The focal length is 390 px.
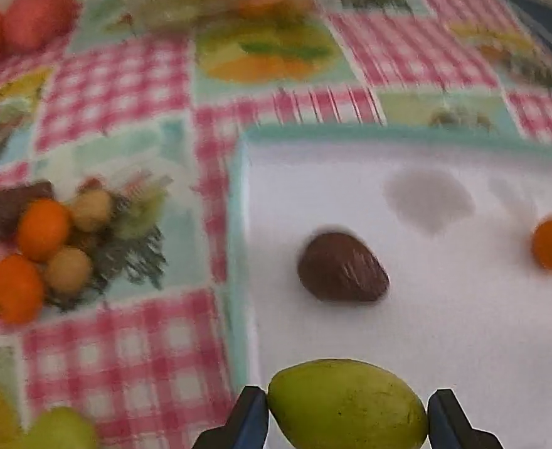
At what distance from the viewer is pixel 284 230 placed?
0.700 feet

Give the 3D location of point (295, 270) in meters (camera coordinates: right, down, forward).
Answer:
(0.010, 0.024, 0.202)

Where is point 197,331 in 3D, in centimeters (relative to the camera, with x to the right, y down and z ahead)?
(-4.1, 5.3, 19.0)

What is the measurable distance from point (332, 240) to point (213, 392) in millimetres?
94

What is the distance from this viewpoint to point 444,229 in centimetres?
21.6

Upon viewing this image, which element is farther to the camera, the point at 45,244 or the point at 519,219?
the point at 519,219

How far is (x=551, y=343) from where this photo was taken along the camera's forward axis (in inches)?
7.11

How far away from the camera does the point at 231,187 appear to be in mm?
192

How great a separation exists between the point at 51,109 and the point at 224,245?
0.646 ft

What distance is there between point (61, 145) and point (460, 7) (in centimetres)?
42.6

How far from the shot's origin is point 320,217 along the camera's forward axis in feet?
0.714

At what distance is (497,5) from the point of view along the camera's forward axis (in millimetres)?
376

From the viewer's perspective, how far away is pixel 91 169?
0.236 meters

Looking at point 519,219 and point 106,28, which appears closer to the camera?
point 519,219

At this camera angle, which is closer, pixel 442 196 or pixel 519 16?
pixel 442 196

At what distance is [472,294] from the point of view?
0.643 ft

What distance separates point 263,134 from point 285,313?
10.0 centimetres
